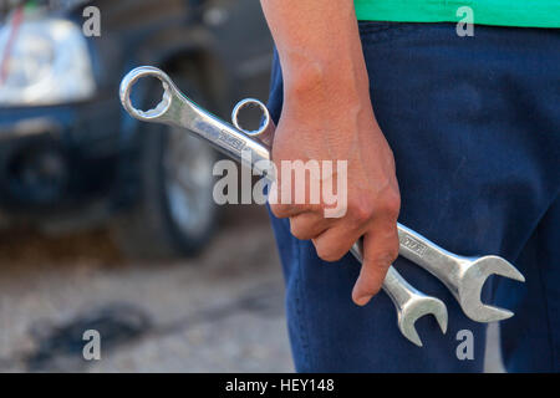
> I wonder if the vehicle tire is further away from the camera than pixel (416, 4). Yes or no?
Yes
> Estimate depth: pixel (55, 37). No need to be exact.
Approx. 3.9 metres
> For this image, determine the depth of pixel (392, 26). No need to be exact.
Approx. 1.8 metres
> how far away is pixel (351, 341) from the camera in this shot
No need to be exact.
Approx. 1.9 metres
